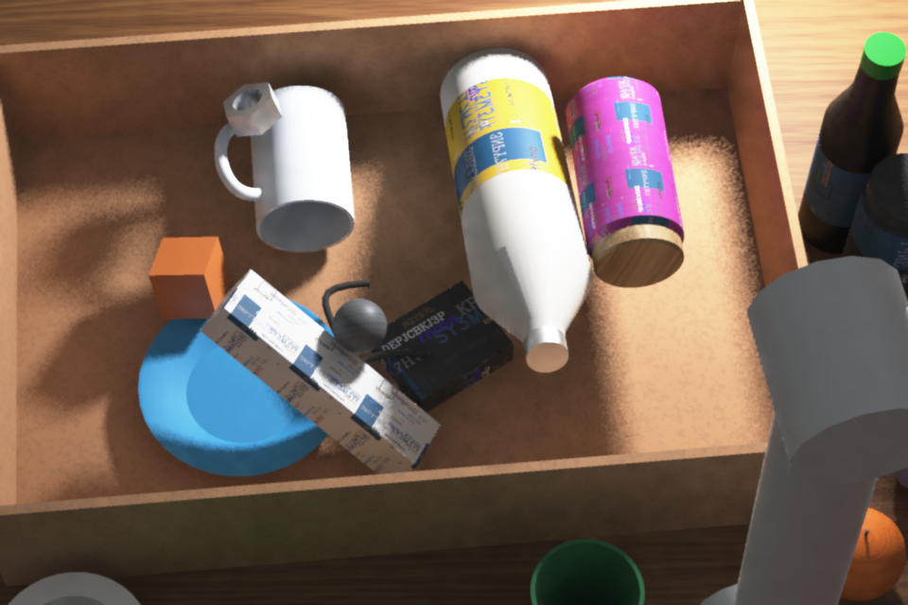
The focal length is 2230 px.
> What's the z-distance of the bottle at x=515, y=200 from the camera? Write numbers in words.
Five feet.
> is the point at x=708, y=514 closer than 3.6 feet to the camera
Nope.
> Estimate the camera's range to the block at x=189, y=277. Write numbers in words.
Six feet.
